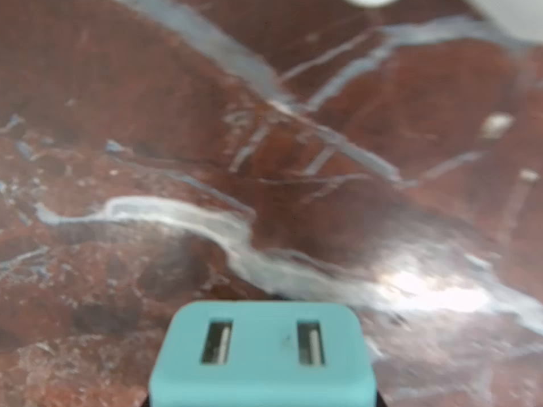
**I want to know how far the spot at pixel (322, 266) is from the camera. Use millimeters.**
88 mm.

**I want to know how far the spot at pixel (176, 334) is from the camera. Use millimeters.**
77 mm.

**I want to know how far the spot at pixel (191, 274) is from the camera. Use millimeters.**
89 mm.

